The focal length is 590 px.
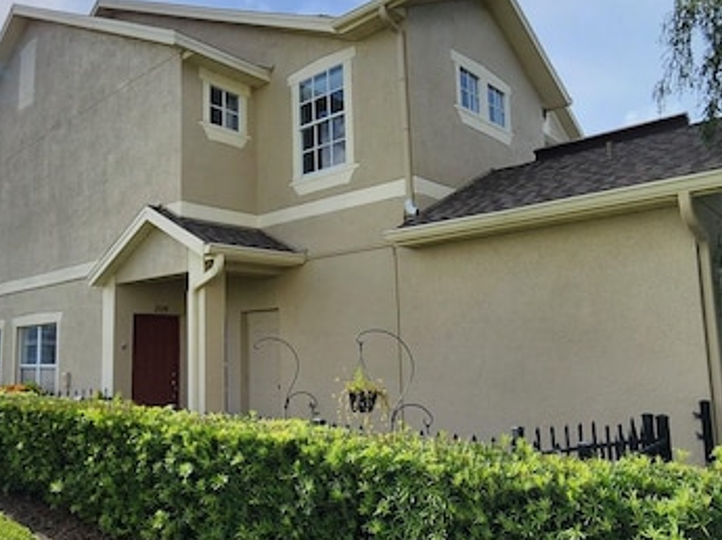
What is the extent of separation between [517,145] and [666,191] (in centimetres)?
680

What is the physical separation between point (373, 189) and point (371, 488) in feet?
23.3

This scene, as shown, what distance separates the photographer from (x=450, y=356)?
9335mm

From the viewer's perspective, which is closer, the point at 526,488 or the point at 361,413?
the point at 526,488

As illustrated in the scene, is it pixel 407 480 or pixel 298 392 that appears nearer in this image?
pixel 407 480

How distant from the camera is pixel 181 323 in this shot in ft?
42.3

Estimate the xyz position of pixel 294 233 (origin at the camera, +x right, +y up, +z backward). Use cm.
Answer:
(-136, 71, -1147)

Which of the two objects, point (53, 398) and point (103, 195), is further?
point (103, 195)

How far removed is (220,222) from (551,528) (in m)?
9.44

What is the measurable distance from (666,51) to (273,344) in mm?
7908

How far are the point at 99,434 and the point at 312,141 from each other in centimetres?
712

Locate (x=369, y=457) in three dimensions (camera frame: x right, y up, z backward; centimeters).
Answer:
(4, -124, -393)

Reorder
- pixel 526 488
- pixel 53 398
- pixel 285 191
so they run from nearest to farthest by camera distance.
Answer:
pixel 526 488
pixel 53 398
pixel 285 191

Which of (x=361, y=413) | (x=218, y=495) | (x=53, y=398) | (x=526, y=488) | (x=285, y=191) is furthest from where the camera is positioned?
(x=285, y=191)

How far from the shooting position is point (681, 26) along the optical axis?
798 cm

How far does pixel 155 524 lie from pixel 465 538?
318 centimetres

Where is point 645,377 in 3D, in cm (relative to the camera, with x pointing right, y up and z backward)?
(345, -133, -768)

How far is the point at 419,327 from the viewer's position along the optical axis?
31.8 feet

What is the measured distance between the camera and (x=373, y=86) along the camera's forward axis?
34.4 feet

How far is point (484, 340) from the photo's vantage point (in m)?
9.04

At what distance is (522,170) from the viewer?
11085 mm

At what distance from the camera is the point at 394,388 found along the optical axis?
9847 mm

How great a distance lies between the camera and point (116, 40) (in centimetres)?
1326
